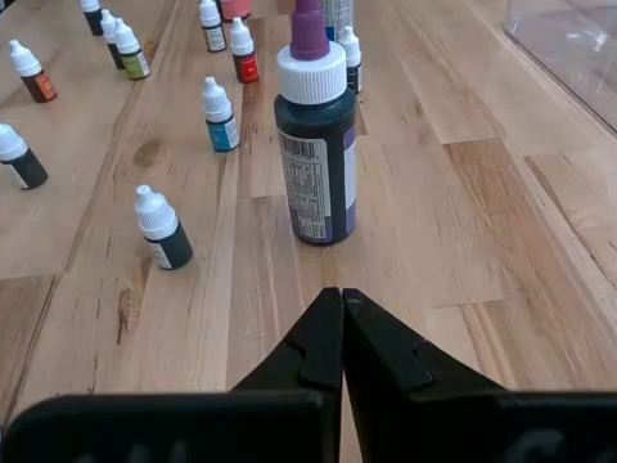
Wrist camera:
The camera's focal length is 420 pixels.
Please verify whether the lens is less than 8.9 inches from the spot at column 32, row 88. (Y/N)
N.
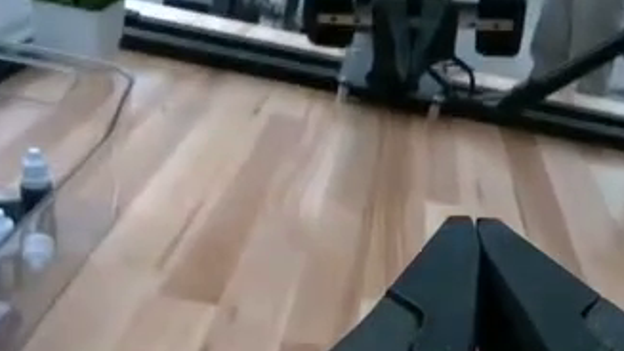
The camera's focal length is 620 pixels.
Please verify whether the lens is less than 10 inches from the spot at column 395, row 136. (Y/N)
N.
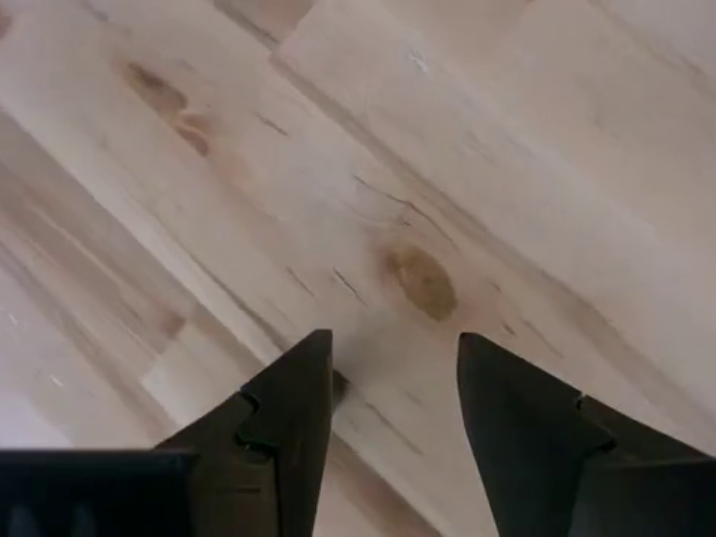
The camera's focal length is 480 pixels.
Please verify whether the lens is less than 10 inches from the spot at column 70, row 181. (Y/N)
Y.
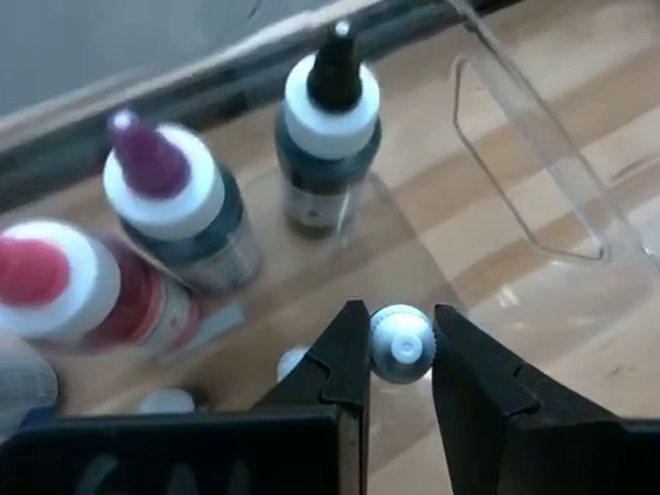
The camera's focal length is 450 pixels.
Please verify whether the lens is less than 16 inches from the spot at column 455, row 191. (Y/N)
Y.
